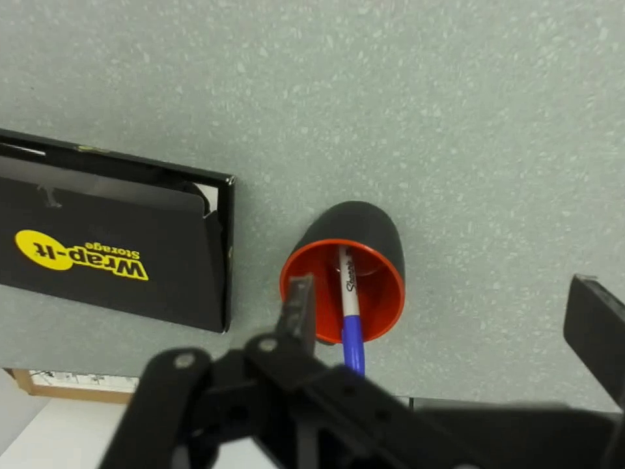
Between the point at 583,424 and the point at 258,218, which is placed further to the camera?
the point at 258,218

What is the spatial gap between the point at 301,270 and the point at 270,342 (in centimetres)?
25.0

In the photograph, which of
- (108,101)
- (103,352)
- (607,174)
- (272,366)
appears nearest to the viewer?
(272,366)

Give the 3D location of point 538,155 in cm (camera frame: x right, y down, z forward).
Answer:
(16.7, -5.9, 34.3)

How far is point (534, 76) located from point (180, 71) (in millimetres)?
260

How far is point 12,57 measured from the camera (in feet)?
1.319

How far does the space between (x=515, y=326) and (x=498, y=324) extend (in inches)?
0.59

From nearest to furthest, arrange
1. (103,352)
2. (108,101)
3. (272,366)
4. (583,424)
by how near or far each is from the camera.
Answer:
(583,424) → (272,366) → (108,101) → (103,352)

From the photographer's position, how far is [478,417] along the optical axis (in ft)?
0.301

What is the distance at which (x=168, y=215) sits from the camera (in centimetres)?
36.5

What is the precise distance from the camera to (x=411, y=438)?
3.04 inches

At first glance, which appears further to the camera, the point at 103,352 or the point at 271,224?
the point at 103,352

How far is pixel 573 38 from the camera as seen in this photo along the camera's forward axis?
0.302 metres

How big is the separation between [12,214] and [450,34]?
37.1 cm

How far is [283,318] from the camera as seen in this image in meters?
0.132

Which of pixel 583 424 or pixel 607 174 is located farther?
pixel 607 174

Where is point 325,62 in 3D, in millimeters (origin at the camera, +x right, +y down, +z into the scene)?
(10, -125, 346)

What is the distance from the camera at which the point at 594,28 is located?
297 mm

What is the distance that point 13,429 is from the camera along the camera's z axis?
849 mm

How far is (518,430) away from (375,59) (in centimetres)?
29.8

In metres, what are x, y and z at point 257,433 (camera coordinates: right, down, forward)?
(-0.013, 0.049, 0.118)

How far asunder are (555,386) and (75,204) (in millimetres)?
449

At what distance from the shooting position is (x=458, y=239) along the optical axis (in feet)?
1.282
